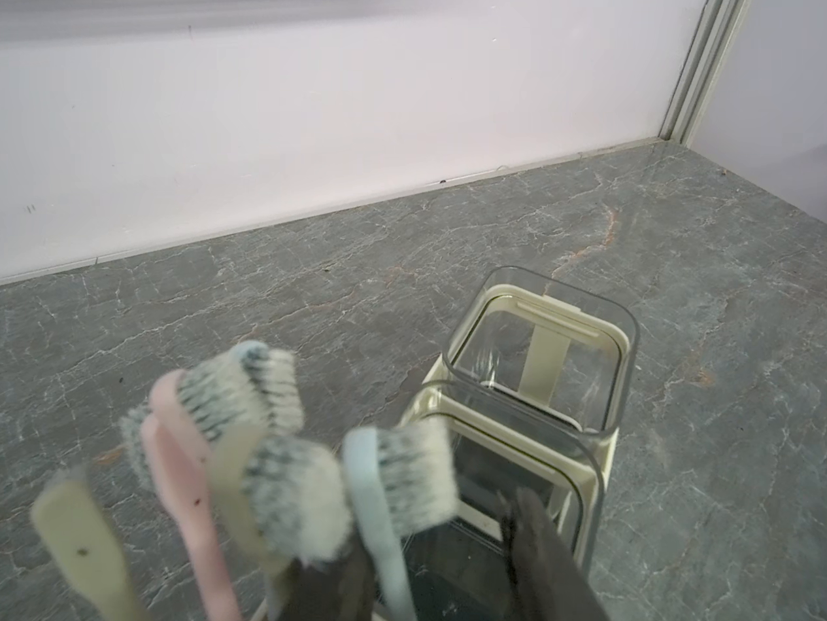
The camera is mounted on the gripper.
### Which way is the light blue toothbrush at <374, 514> from the fingertips, left or right, and how far?
Probably 0.4 inches left.

### From the camera, how far is the light blue toothbrush at <374, 514>?
It's about 2.8 inches away.

